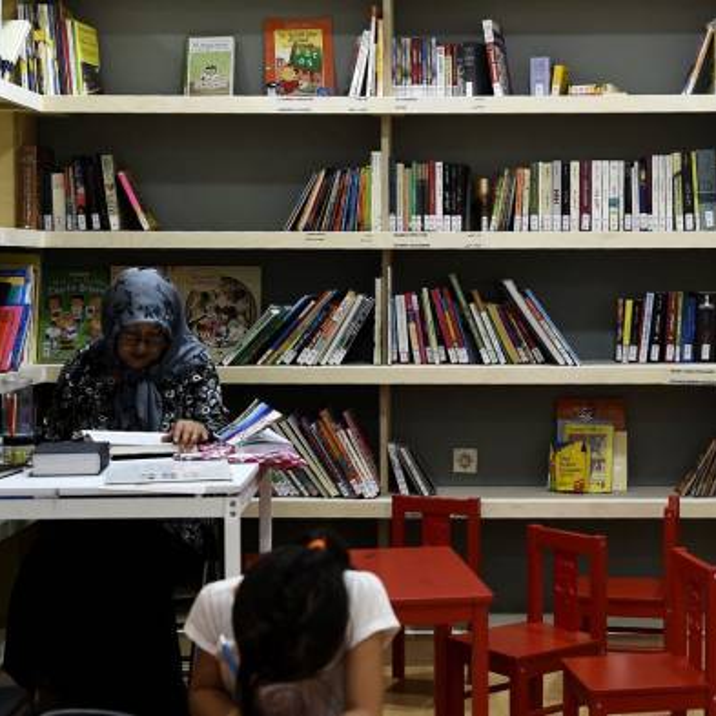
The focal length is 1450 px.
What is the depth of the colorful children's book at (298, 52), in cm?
492.6
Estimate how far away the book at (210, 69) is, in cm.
492.2
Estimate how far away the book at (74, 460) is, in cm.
335.5
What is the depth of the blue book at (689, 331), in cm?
480.9
